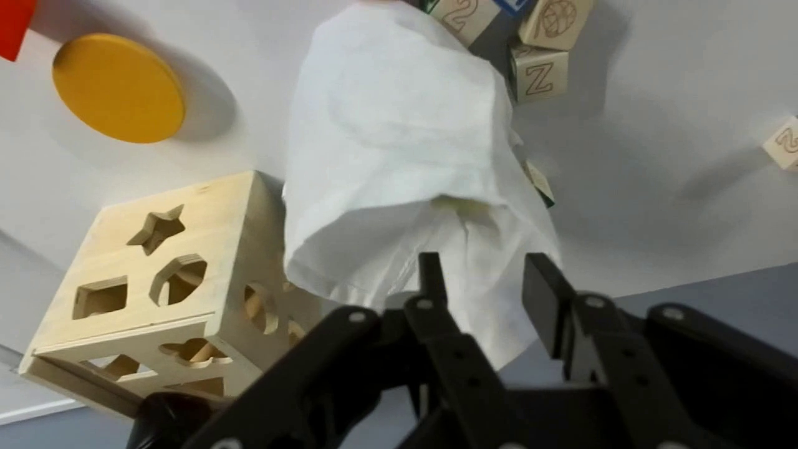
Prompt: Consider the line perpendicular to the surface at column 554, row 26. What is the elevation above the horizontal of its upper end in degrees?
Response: about 87 deg

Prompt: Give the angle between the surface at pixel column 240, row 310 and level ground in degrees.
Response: about 86 deg

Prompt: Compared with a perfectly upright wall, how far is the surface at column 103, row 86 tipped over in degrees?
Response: about 87 deg

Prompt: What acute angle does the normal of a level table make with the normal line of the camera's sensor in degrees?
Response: about 47 deg

